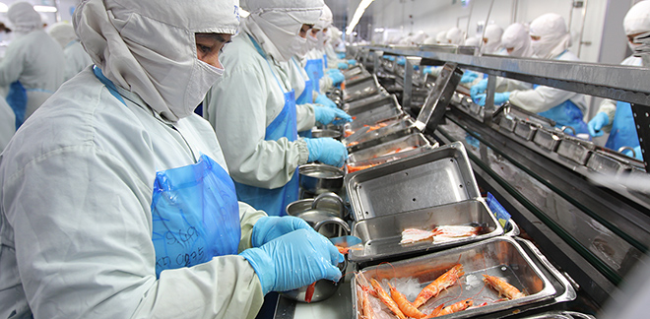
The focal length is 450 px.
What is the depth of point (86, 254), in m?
0.578
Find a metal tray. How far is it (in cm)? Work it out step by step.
Location: (422, 219)
Endpoints: (348, 254), (493, 215)
Apparent size = √((493 - 348)² + (254 - 215)²) = 150 px
Physical size ≈ 35.7 cm
Depth = focal length × physical size / apparent size = 450 × 35.7 / 150 = 107.1 cm
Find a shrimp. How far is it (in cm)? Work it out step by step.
Location: (439, 285)
Endpoints: (413, 304), (462, 267)
Apparent size = √((462 - 413)² + (304 - 267)²) = 61 px
Physical size ≈ 12.0 cm
Depth = focal length × physical size / apparent size = 450 × 12.0 / 61 = 88.5 cm
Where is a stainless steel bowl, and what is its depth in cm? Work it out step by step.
Location: (320, 178)
Endpoints: (299, 176), (342, 180)
Apparent size = √((342 - 299)² + (180 - 176)²) = 43 px
Physical size ≈ 13.9 cm
Depth = focal length × physical size / apparent size = 450 × 13.9 / 43 = 145.5 cm
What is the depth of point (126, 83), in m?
0.708
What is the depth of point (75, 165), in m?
0.594
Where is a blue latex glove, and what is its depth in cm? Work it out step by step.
Location: (294, 261)
Endpoints: (250, 265), (342, 255)
Apparent size = √((342 - 250)² + (265 - 255)²) = 93 px
Physical size ≈ 16.4 cm
Depth = focal length × physical size / apparent size = 450 × 16.4 / 93 = 79.4 cm
